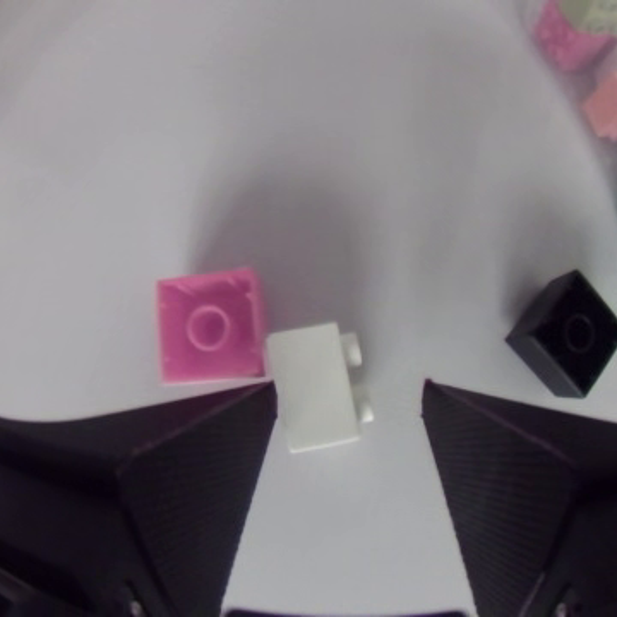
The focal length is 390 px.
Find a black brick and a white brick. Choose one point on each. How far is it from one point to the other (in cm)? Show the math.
Black brick: at (566, 335), depth ≈ 11.5 cm
White brick: at (319, 388), depth ≈ 9.8 cm
Offset in the image plane ≈ 8.0 cm
Depth offset = 11.5 − 9.8 = 1.7 cm
Total distance = √(offset in the image plane² + depth offset²) = √(8.0² + 1.7²) = 8.2 cm
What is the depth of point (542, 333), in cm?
11.3
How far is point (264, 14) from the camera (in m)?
0.160
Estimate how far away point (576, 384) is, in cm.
11.0
